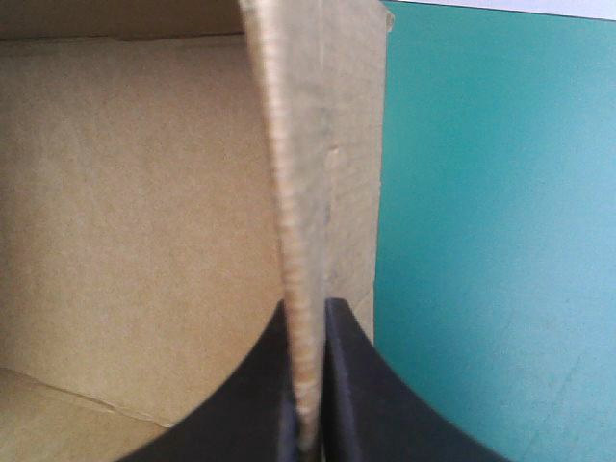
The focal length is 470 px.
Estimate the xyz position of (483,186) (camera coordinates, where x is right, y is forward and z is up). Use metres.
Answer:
(0.147, 0.397, 0.019)

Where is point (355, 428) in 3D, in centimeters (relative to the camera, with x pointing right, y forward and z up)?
(0.7, 6.7, -3.1)

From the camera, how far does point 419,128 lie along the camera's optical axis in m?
0.453

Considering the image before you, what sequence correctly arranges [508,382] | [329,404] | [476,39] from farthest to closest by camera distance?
[476,39]
[508,382]
[329,404]

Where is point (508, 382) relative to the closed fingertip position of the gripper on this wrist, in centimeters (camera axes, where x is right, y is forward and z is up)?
(13.3, 19.8, -8.4)

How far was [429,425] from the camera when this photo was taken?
0.069 m

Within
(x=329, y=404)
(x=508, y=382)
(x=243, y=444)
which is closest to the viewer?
(x=243, y=444)

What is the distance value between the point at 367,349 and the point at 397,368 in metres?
0.279

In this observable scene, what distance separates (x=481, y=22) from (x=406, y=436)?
0.500 m

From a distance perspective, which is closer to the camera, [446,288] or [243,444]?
[243,444]

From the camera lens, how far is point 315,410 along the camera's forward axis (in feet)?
0.303

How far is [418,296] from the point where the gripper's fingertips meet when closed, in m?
0.265

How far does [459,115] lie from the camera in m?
0.444

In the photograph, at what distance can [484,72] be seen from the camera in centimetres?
45.6

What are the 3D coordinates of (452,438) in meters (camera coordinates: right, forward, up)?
(0.020, 0.065, -0.031)

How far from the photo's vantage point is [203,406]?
0.241 feet

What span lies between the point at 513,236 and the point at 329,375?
314 millimetres

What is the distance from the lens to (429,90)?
470mm

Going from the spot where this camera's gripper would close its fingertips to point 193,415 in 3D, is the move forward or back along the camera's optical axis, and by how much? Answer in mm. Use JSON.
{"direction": "back", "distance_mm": 52}

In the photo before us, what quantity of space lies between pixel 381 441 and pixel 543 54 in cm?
46.2

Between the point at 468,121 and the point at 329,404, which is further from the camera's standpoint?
the point at 468,121

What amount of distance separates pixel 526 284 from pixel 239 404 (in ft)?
1.050

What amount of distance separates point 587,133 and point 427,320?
199mm

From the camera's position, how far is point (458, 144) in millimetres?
428

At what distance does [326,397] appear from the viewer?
9.3 cm

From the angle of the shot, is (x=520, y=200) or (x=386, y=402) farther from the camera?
(x=520, y=200)

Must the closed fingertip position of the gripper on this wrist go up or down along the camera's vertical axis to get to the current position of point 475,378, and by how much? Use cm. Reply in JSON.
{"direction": "down", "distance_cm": 8.5}
